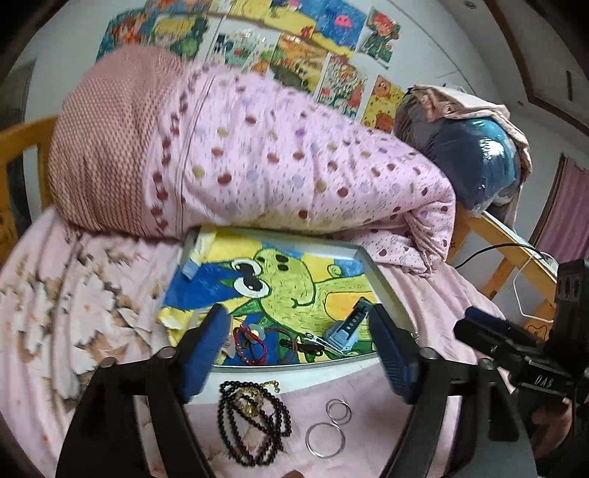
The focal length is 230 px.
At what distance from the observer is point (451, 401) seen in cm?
22.6

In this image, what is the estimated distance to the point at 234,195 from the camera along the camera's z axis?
309 millimetres

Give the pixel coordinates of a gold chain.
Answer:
[251,404]

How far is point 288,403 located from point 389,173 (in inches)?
15.58

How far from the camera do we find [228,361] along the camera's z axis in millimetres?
226

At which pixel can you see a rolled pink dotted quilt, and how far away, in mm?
[258,158], 313 mm

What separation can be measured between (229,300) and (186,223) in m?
0.134

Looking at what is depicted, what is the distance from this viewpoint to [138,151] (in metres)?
0.243

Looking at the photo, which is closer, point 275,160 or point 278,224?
point 275,160

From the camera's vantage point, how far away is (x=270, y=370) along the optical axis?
230mm

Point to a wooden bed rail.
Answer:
(515, 257)

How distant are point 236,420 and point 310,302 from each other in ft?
0.697

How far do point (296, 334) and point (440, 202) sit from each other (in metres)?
0.434

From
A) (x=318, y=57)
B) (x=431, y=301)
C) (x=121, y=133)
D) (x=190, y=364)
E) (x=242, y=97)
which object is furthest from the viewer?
(x=318, y=57)

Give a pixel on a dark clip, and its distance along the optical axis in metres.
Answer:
(302,347), 0.274 metres

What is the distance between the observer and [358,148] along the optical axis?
39.9 cm

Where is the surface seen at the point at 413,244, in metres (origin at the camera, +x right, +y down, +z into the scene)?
(0.301, -0.009, 0.525)

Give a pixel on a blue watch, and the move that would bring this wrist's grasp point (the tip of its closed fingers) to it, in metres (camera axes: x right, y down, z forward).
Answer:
(344,329), offset (0.063, 0.070, 0.141)

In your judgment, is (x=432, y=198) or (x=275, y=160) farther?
(x=432, y=198)

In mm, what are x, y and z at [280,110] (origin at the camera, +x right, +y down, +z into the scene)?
(-28, -248, 355)

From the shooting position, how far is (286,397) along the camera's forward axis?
213 mm

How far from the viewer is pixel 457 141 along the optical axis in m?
0.465

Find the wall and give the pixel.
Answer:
(420, 52)
